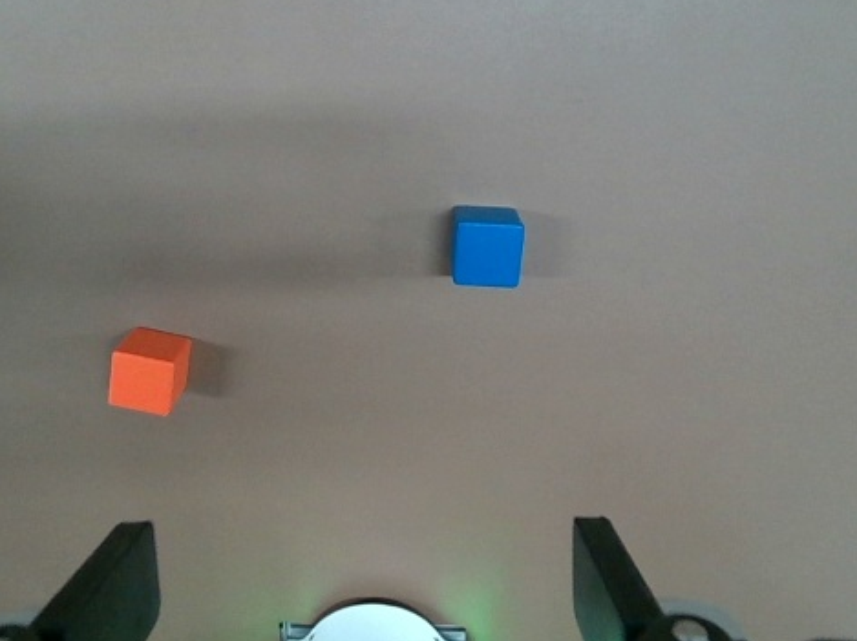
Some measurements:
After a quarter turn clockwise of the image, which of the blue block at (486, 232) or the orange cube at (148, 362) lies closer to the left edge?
The orange cube.
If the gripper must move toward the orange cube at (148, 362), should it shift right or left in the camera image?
Left.
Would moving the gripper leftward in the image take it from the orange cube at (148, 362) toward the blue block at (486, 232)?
No.
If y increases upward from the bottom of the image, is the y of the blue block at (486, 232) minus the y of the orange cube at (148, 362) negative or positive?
Positive.
